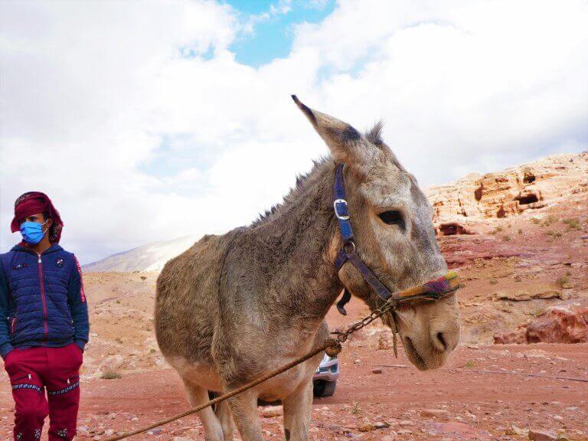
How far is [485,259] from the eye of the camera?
90.0ft

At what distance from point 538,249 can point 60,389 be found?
29074 millimetres

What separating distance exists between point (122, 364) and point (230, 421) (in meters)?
13.5

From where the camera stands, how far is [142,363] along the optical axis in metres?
16.3

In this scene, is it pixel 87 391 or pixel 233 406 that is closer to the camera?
pixel 233 406

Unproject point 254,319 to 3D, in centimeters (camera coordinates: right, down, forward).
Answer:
(-26, 65, 275)

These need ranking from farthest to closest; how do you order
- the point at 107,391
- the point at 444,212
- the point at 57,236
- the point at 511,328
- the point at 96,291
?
the point at 444,212 > the point at 96,291 > the point at 511,328 > the point at 107,391 > the point at 57,236

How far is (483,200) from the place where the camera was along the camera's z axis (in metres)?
46.2

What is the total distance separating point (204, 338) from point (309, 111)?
1929 millimetres

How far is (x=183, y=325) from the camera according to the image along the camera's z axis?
374cm

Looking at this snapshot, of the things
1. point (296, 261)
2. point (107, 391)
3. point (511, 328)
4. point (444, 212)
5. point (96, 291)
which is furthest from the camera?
point (444, 212)

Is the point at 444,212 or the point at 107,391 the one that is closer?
the point at 107,391

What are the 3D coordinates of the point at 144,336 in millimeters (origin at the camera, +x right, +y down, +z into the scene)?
(-6976, 5406, 19469)

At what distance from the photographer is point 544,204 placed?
1510 inches

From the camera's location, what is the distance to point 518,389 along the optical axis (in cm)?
837

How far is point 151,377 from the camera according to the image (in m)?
13.8

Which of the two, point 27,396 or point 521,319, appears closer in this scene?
point 27,396

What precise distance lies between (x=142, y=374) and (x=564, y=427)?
1289 centimetres

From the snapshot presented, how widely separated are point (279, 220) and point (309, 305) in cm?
73

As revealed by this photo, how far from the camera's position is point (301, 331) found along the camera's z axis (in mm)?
2738

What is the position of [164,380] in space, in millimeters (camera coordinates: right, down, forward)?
(-3976, 4890, 12797)

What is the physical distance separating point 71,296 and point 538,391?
8384 mm

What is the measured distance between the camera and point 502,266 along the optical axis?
25.8m
